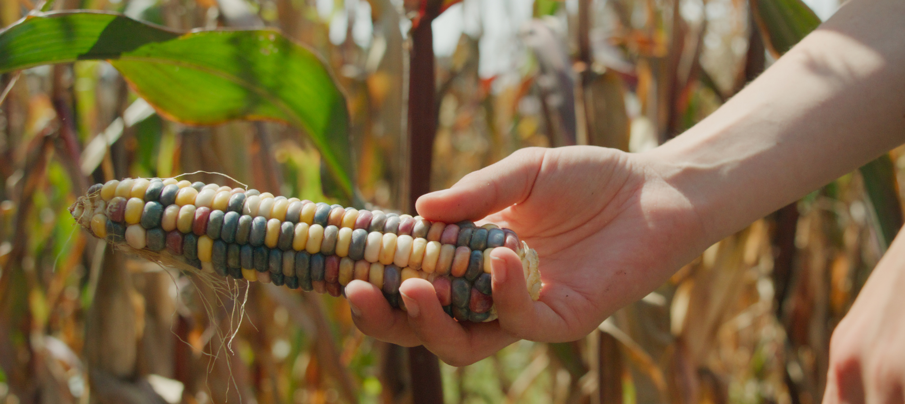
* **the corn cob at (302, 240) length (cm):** 20.0
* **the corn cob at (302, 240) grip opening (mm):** 37
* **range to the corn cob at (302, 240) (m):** 0.270
